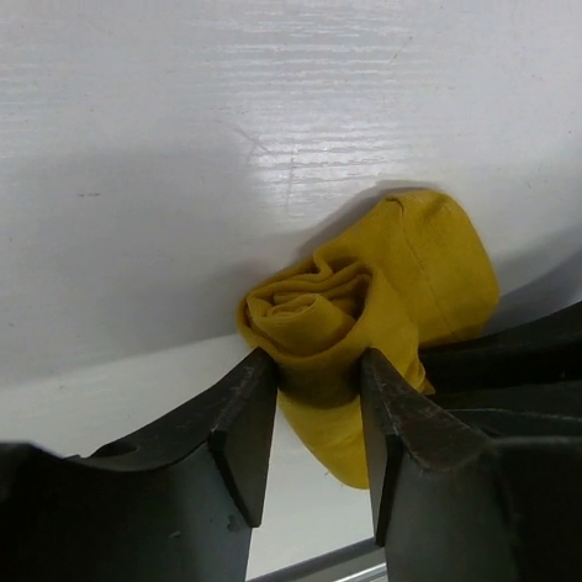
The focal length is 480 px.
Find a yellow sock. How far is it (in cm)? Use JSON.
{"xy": [405, 282], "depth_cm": 16.2}
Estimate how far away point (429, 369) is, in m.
0.18
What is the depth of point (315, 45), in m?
0.12
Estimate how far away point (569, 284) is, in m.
0.21
